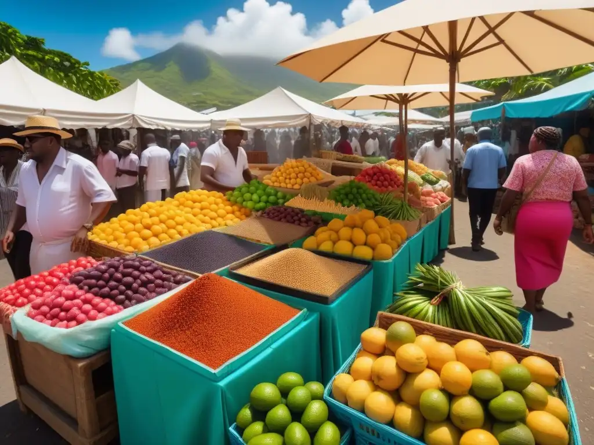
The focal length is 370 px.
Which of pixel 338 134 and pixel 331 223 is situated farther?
pixel 338 134

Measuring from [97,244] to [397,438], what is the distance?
9.22 ft

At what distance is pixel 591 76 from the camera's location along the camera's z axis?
8.27m

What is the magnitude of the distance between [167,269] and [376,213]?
8.25ft

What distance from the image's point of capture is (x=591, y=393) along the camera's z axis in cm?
269

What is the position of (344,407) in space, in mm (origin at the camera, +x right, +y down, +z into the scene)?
(197, 773, 1557)

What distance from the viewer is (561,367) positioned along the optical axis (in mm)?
1642

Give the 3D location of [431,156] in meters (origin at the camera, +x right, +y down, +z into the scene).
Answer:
(2.97, -1.47, 8.26)

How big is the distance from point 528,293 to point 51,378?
416 cm

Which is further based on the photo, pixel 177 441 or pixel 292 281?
pixel 292 281

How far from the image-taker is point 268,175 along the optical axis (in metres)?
5.58

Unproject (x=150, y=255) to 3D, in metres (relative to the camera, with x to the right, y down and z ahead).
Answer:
(-1.14, 0.26, 2.91)

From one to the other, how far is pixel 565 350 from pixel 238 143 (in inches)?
161

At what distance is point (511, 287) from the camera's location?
15.2ft

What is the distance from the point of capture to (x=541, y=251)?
11.8 ft

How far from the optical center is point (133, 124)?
26.2 ft

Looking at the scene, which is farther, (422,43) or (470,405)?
(422,43)

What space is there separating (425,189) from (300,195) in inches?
103

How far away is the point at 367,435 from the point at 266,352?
21.9 inches

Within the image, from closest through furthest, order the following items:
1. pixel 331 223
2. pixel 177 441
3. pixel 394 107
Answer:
pixel 177 441 < pixel 331 223 < pixel 394 107

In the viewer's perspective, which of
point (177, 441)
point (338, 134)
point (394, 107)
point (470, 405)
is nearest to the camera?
point (470, 405)

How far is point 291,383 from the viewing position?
66.7 inches

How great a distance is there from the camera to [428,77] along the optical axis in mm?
4902
